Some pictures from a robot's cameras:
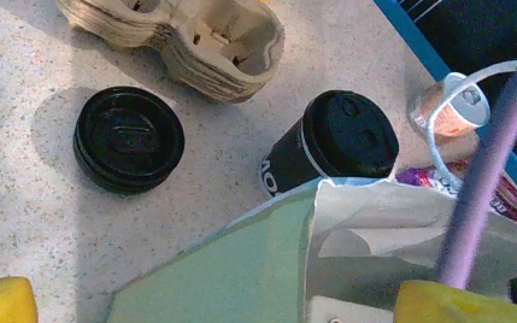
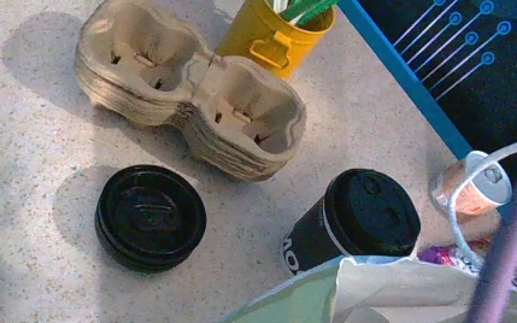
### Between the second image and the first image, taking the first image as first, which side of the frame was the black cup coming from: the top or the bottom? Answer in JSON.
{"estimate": "the top"}

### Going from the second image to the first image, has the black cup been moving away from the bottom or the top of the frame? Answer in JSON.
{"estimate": "the bottom"}

